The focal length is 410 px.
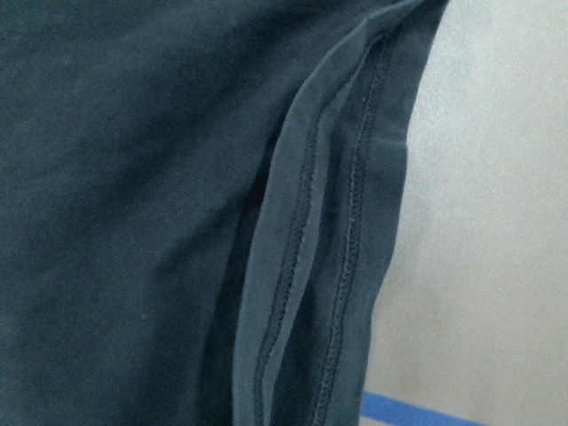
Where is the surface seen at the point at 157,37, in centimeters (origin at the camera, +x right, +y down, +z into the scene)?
(-5.2, -7.1, 16.8)

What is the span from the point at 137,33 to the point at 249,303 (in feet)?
0.389

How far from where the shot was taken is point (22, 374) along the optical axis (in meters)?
0.143

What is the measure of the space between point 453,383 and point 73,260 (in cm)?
16.1

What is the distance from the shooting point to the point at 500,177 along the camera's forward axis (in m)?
0.190

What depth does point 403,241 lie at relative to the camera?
0.180 meters

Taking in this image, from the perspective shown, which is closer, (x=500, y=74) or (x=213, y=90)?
(x=213, y=90)

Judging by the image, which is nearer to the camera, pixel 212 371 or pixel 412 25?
pixel 212 371

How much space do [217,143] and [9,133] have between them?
0.254 ft

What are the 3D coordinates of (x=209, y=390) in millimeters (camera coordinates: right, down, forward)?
(-28, 65, 150)

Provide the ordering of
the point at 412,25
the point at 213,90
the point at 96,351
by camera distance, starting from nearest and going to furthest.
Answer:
1. the point at 96,351
2. the point at 213,90
3. the point at 412,25

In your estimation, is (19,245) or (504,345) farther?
(504,345)

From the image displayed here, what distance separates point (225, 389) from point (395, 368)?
0.234ft

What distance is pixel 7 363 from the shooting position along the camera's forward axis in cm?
14.3

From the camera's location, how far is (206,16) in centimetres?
17.1

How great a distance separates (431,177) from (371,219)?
38 millimetres

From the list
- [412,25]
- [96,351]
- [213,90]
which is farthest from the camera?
[412,25]

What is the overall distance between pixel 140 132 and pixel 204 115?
0.085 ft

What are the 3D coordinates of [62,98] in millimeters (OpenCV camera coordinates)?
(-86, -44, 159)

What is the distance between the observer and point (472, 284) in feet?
0.595

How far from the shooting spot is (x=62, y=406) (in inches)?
5.63

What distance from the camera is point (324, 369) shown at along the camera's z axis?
0.523ft

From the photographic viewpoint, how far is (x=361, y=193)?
0.566 feet
